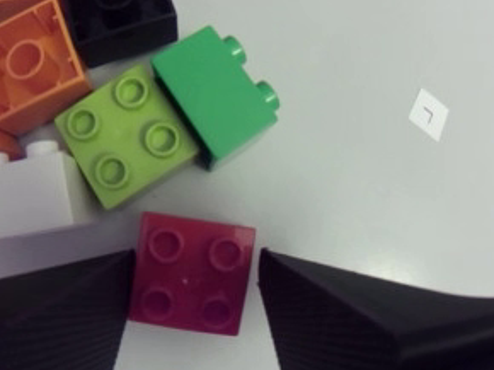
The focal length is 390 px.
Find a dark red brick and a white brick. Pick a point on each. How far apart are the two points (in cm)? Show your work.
Dark red brick: at (193, 275), depth: about 12.0 cm
White brick: at (22, 195), depth: about 9.1 cm
Offset across the image: about 5.1 cm
Depth offset = 12.0 - 9.1 = 2.9 cm
Total distance = sqrt(offset across the image^2 + depth offset^2) = sqrt(5.1^2 + 2.9^2) = 5.9 cm
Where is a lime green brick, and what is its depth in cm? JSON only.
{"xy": [120, 132], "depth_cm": 10.6}
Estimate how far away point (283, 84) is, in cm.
13.0
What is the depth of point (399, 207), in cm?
12.6
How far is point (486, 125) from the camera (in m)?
0.132
